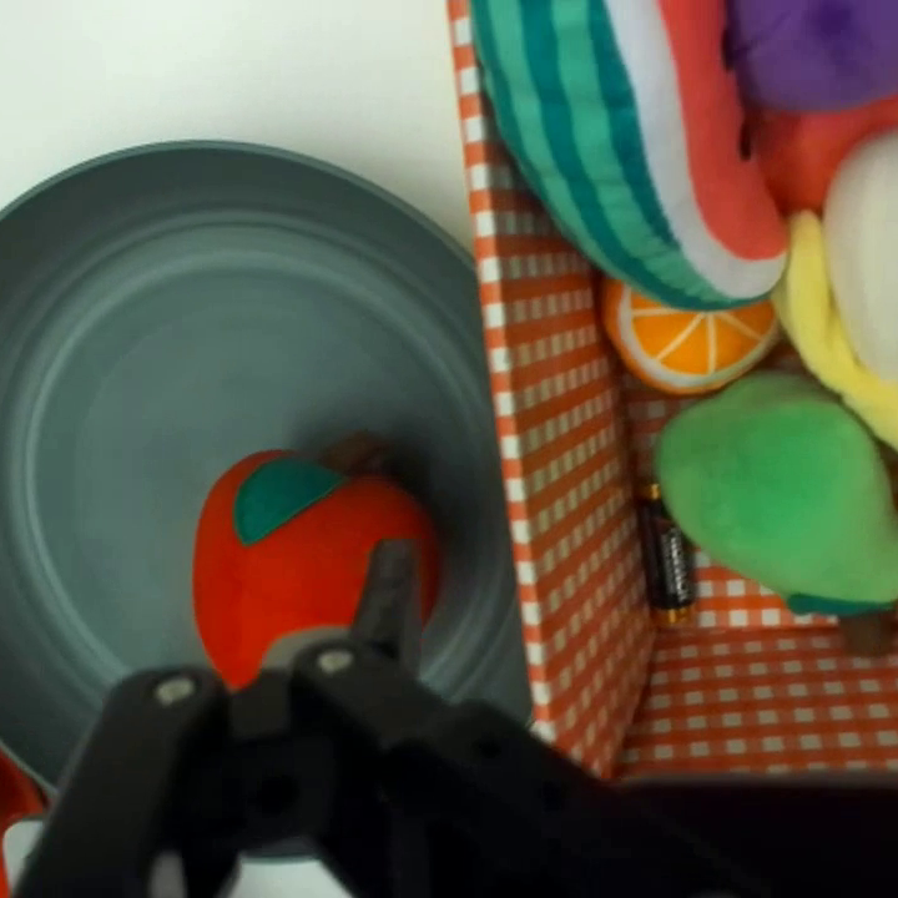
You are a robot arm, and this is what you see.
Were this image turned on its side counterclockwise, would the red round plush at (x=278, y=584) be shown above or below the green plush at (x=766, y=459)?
Below

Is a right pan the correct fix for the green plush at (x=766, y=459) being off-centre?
Yes

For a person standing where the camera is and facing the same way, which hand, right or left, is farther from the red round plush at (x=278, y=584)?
Right

